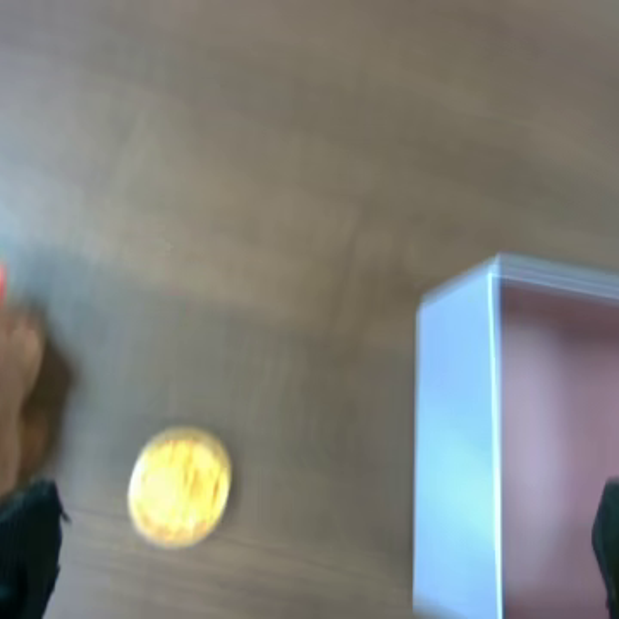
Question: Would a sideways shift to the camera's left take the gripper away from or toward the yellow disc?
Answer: toward

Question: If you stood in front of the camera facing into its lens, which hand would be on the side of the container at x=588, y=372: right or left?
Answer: left

